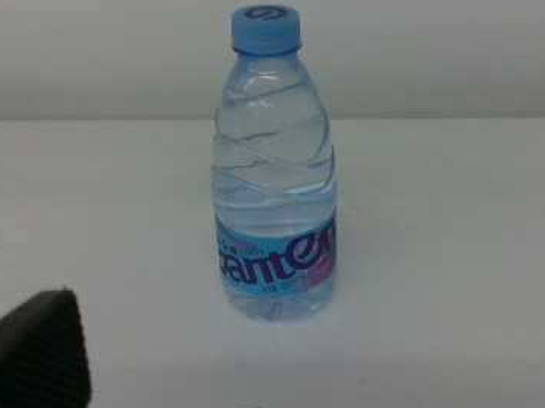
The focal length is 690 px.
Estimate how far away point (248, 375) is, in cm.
34.0
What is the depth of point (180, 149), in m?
0.55
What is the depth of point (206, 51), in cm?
60.1
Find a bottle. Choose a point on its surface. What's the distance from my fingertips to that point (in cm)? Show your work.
Where the fingertips would meet: at (339, 352), depth ≈ 11.9 cm
Bottle: at (274, 186), depth ≈ 31.8 cm
Ahead = object depth - fingertip depth = 31.8 - 11.9 = 19.9 cm
Right of the fingertips ≈ -1.8 cm
Down from the fingertips ≈ -2.3 cm
Distance = √(ahead² + right² + down²) = √(19.9² + (-1.8)² + (-2.3)²) = 20.1 cm
